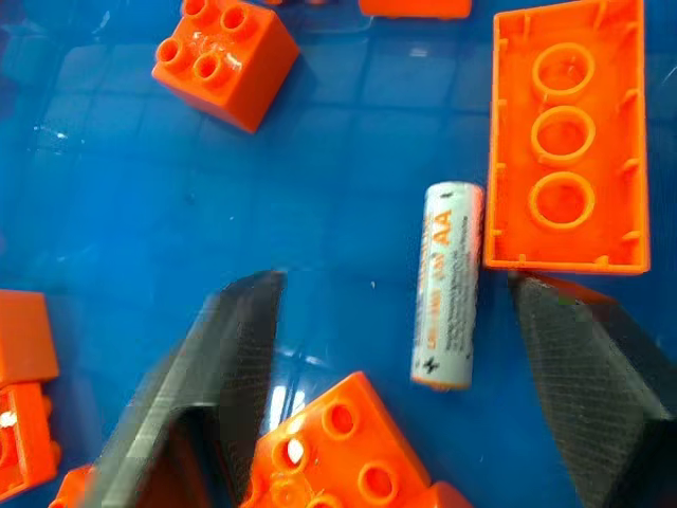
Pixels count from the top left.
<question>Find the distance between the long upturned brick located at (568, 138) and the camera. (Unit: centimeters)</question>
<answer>Around 9.3 cm.</answer>
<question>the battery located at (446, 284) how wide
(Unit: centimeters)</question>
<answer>1.4 cm wide.</answer>
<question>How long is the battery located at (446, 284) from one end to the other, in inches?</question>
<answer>Best guess, 2.0 in.</answer>
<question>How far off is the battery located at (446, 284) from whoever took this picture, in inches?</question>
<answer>About 3.9 in from the camera.</answer>
